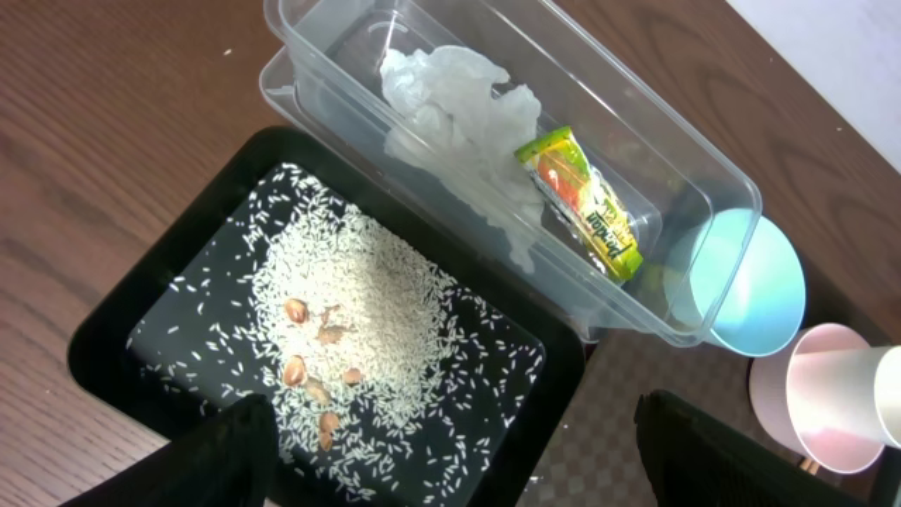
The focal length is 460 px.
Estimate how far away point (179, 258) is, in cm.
28.3
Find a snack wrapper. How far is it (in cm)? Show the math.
Position in the image: (570, 183)
Edge pixels: (540, 138), (633, 273)
Size in pixels = √((633 − 540)² + (273 − 138)²) = 164 px
True size ≈ 13.4 cm
Depth = focal length × true size ÷ size in pixels = 460 × 13.4 ÷ 164 = 37.6 cm
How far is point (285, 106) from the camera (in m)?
0.33
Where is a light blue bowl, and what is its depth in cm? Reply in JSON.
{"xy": [762, 310], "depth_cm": 39.7}
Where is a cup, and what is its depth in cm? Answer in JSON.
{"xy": [846, 452], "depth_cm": 37.7}
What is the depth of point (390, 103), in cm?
34.1
